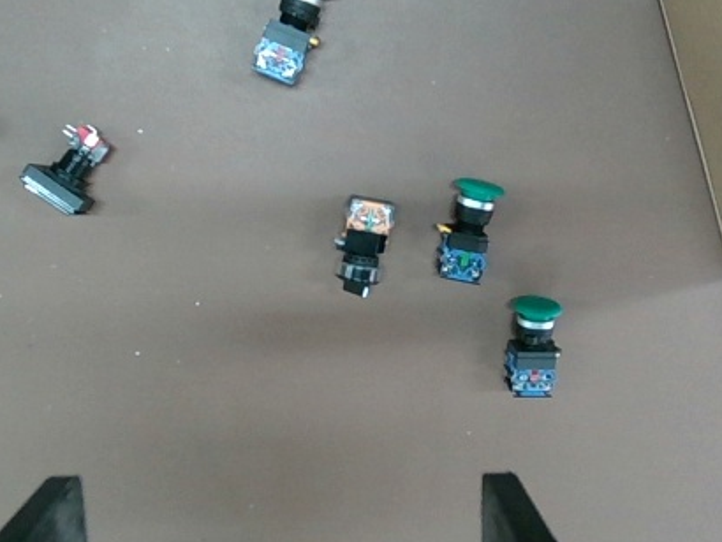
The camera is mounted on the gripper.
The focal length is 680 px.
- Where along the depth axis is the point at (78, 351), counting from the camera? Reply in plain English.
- Seen from the camera, the point at (78, 351) lies at a depth of 55.9 cm.
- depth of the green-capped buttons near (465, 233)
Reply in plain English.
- In this image, the depth of the green-capped buttons near (465, 233) is roughly 52.9 cm.
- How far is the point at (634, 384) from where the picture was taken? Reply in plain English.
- Measured from the camera, the point at (634, 384) is 59.5 cm away.
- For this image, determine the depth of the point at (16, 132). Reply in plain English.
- Relative to the camera, the point at (16, 132) sits at a depth of 51.3 cm.
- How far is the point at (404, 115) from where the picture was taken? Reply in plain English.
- The distance from the camera to the point at (404, 115) is 52.9 cm.
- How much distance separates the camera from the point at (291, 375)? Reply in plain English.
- In camera coordinates, the point at (291, 375) has a depth of 57.5 cm.
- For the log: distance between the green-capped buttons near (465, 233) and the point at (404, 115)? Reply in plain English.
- A straight line from the green-capped buttons near (465, 233) to the point at (404, 115) would be 10.3 cm long.
